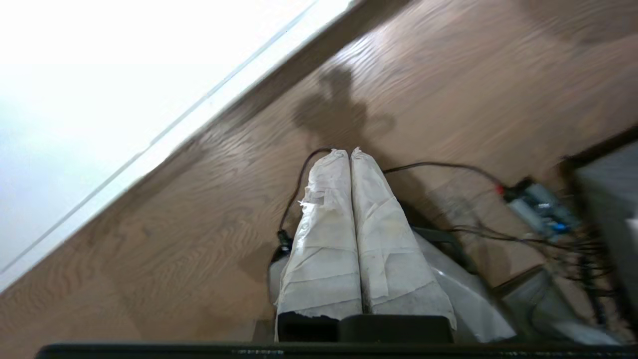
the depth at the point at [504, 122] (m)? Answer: 0.900 metres.
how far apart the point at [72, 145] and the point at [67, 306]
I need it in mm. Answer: 1294 millimetres.
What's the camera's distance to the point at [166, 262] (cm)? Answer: 114.7 centimetres.
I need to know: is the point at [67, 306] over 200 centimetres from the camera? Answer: No.
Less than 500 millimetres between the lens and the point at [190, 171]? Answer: No.
